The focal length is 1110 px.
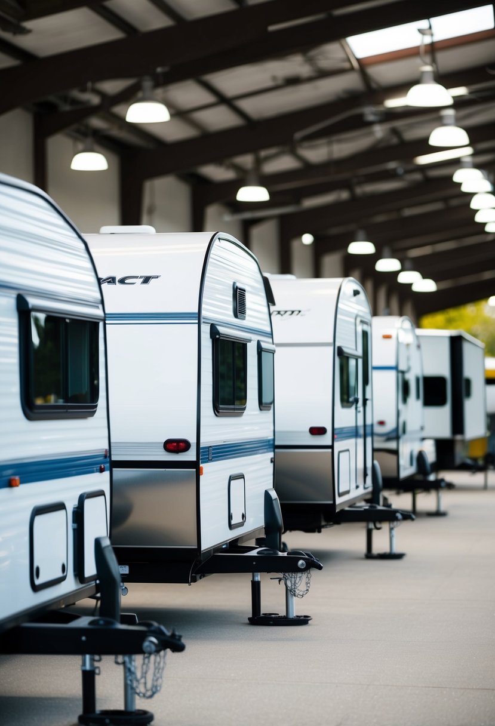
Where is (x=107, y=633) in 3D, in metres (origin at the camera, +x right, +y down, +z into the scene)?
(-0.63, 1.22, 4.99)

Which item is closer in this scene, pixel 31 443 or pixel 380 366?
pixel 31 443

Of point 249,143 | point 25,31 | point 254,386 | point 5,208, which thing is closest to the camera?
point 5,208

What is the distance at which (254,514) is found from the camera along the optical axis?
8.55 meters

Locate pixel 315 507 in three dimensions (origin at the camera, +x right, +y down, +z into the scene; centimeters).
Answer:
(63, 133, 1021)

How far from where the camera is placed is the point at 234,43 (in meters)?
13.8

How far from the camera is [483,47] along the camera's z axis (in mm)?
17984

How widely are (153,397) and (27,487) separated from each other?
7.19ft

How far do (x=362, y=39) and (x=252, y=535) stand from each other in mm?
10635

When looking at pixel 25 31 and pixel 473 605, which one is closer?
pixel 473 605

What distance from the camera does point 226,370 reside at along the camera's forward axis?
7.73 meters

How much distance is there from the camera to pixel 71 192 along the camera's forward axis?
54.4 feet

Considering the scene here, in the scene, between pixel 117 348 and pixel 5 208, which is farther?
pixel 117 348

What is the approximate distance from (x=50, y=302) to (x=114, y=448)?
6.93 feet

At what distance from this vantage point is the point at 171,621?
8.23 meters

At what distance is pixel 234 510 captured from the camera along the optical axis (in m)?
7.94

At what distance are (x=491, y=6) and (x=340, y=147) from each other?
22.0 feet

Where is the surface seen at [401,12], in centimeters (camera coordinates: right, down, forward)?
(203, -461, 1458)

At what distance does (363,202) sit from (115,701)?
21262mm

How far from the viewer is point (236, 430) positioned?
26.2ft

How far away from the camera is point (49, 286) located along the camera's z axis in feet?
17.8

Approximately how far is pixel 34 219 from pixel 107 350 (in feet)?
4.58

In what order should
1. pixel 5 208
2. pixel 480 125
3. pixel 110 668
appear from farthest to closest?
pixel 480 125
pixel 110 668
pixel 5 208
